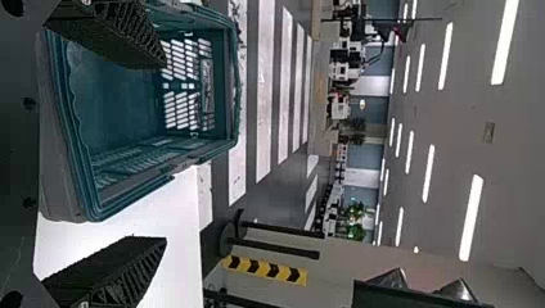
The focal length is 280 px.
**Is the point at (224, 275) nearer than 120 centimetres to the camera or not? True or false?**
False.

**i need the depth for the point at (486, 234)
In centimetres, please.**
Approximately 326.4 centimetres.

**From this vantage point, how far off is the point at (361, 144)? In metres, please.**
Approximately 12.331 metres.

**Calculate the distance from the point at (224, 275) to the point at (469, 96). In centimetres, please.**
Approximately 422.3 centimetres.

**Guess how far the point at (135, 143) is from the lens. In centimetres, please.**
Approximately 45.1 centimetres.

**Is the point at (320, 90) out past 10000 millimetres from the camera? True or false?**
False.

